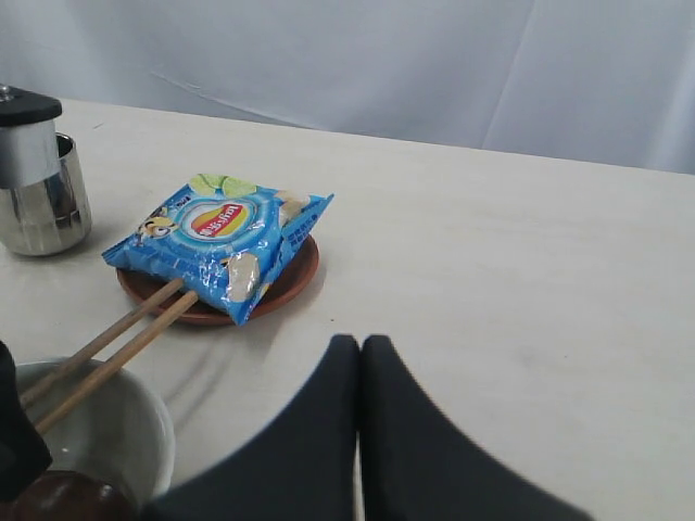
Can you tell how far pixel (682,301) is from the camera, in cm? Approximately 46 centimetres.
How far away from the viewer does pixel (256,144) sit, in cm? It's roughly 67 centimetres from the lens.
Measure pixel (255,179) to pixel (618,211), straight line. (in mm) Roughly 398 millimetres in a straight line.
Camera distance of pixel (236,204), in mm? The depth is 427 millimetres.
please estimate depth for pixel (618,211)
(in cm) About 59 centimetres from the camera.
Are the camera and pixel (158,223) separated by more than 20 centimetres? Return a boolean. True
